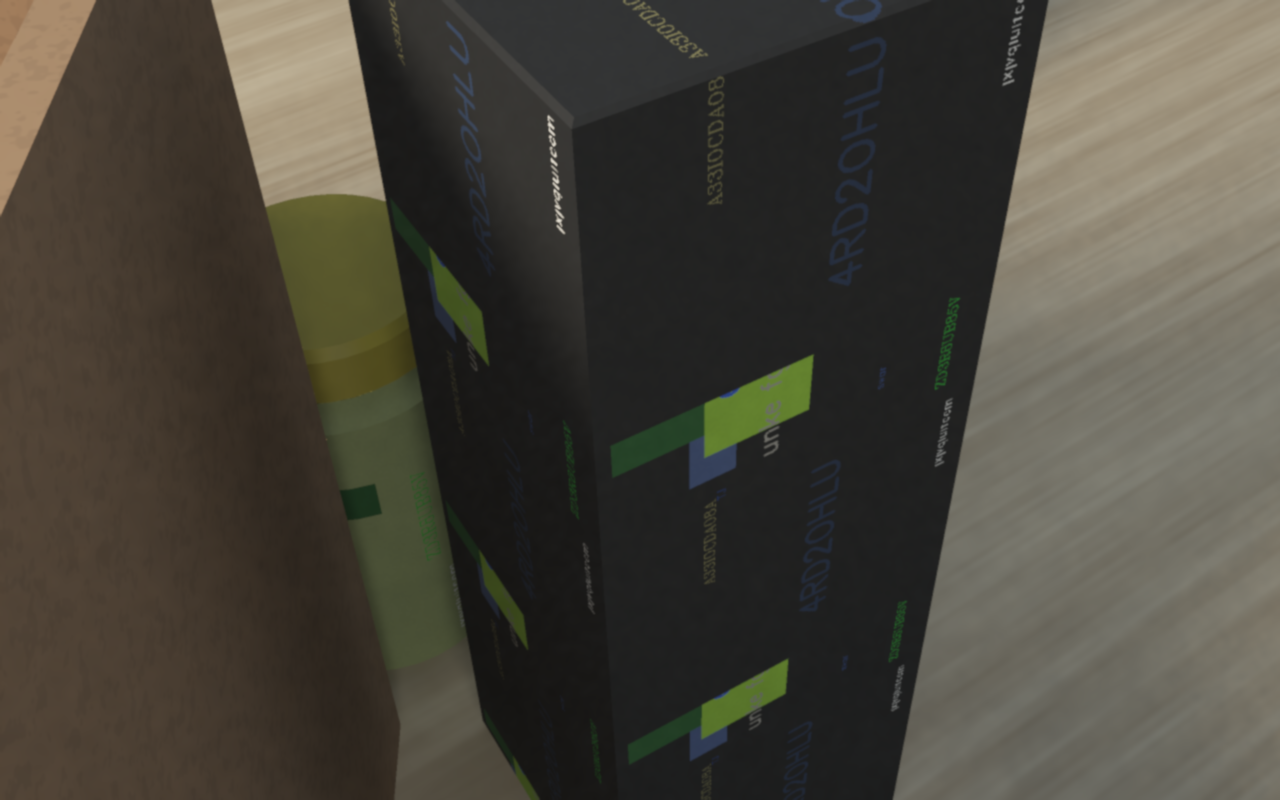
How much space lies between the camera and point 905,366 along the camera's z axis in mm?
220

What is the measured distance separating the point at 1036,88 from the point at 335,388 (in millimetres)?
346

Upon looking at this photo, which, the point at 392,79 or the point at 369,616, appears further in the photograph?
the point at 369,616

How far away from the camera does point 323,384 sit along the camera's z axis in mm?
288

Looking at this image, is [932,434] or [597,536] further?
[932,434]

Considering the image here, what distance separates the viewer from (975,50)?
184 millimetres

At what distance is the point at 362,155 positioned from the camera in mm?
519

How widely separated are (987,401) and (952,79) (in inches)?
9.82

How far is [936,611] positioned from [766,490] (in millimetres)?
164

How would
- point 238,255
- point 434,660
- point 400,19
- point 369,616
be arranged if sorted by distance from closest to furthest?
point 400,19 → point 238,255 → point 369,616 → point 434,660

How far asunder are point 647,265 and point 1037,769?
0.696ft

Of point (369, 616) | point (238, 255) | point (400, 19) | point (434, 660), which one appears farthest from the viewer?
point (434, 660)

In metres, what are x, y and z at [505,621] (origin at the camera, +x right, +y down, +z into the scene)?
(-0.027, 0.044, 0.283)

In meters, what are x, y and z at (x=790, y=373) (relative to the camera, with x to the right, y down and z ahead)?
(0.022, -0.004, 0.206)

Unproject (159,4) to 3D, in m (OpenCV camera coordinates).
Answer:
(-0.063, -0.051, 0.187)

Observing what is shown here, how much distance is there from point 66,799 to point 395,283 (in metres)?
0.167

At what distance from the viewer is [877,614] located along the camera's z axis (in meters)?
0.267

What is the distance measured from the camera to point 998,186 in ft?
0.671

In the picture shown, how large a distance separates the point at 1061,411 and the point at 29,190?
33.3cm

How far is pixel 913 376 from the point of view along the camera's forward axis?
22.3cm

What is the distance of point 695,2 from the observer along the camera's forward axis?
0.173 meters

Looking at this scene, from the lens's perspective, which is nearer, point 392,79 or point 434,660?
point 392,79

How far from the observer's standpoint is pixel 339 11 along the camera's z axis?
23.31 inches
